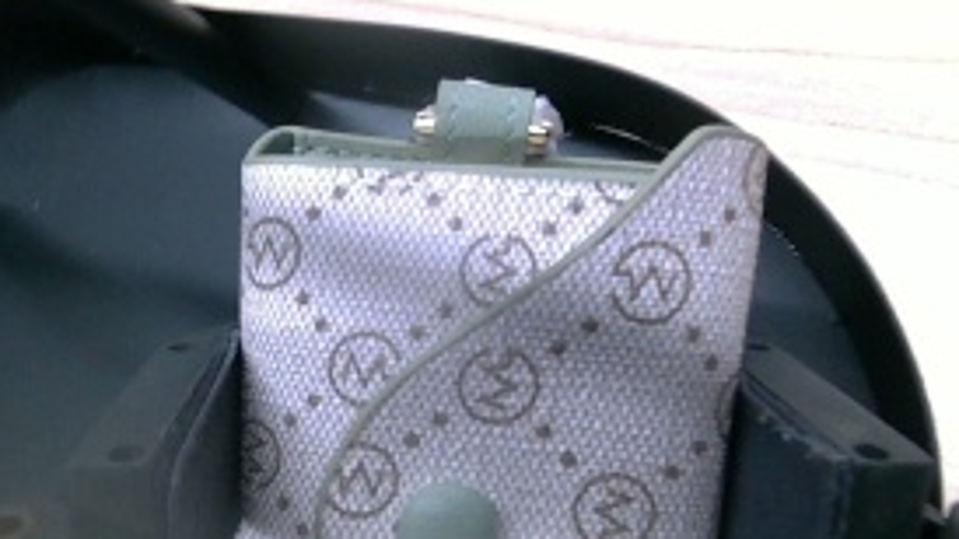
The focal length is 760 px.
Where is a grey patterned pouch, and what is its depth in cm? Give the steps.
Position in the image: (498, 288)
Endpoints: (247, 411), (722, 439)
Apparent size = sqrt((722 - 247)^2 + (439 - 411)^2) = 476 px
Actual size: about 5.2 cm
Distance from the camera = focal length * actual size / apparent size = 760 * 5.2 / 476 = 8.3 cm
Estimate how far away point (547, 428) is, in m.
0.079
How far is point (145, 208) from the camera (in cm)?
20.1
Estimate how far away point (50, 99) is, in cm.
22.7
